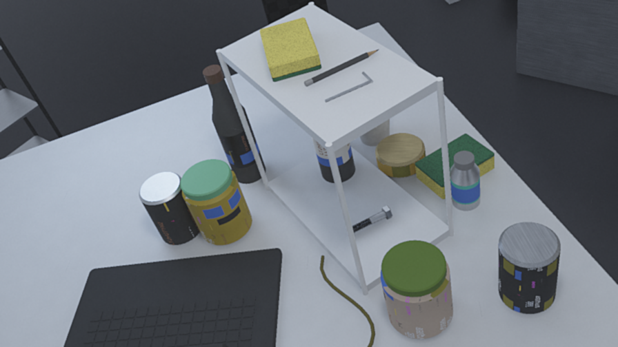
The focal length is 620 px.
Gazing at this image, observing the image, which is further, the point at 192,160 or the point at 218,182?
the point at 192,160

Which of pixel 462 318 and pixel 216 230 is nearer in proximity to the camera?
pixel 462 318

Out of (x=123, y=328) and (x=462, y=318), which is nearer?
(x=462, y=318)

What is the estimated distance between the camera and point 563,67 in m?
2.406

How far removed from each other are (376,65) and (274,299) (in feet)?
1.223

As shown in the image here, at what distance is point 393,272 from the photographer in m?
0.788

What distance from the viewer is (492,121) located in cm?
238.1

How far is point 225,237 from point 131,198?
0.258 meters

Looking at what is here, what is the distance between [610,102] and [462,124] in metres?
1.474

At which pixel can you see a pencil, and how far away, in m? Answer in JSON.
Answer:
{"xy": [339, 68], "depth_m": 0.806}

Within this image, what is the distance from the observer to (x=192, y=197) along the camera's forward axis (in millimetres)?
960

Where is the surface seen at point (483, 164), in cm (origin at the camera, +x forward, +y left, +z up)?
(100.9, -28.4, 1.5)

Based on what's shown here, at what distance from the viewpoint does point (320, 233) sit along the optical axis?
99.0 cm

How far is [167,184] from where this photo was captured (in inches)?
39.60

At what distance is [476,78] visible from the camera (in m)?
2.591

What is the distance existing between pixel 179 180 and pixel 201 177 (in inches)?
1.87

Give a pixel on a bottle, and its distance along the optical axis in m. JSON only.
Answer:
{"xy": [465, 182], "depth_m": 0.937}

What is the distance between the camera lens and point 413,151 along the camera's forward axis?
1.051 metres

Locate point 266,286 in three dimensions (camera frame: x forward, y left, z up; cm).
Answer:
(94.0, 6.4, -17.0)

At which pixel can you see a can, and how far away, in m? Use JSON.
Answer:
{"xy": [168, 208], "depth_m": 0.993}
